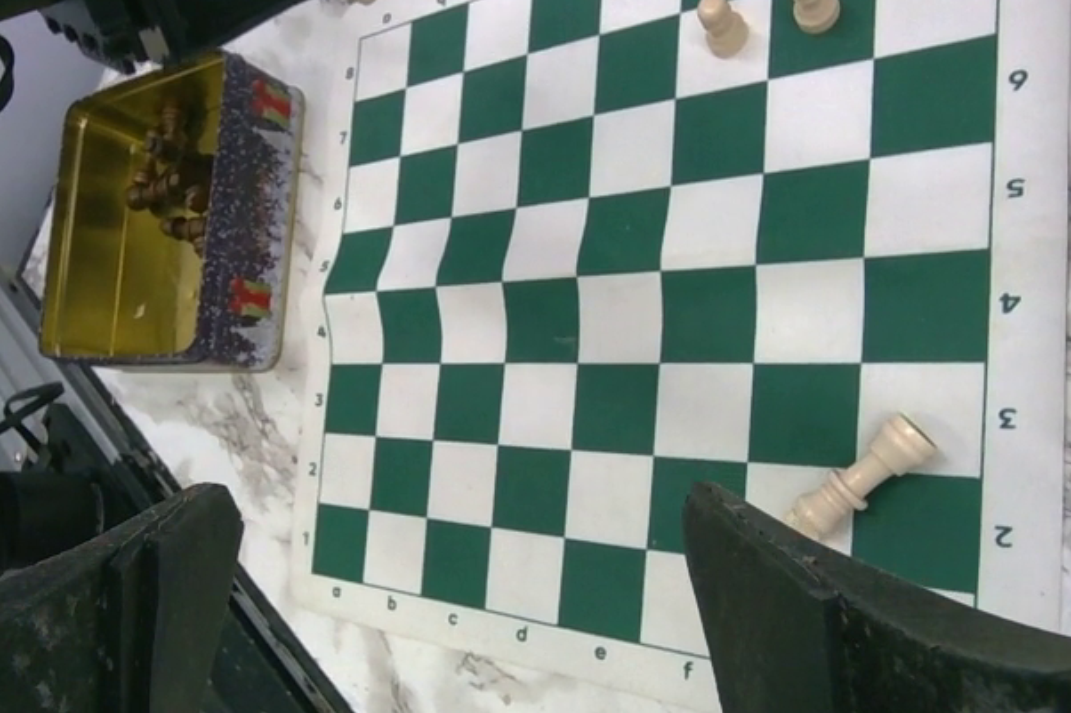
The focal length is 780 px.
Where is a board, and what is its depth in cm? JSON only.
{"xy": [618, 310], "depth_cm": 32.1}
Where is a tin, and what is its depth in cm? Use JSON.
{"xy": [109, 256], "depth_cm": 53.1}
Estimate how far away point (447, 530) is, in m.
0.361
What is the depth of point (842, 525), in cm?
26.6
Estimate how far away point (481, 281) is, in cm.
36.1
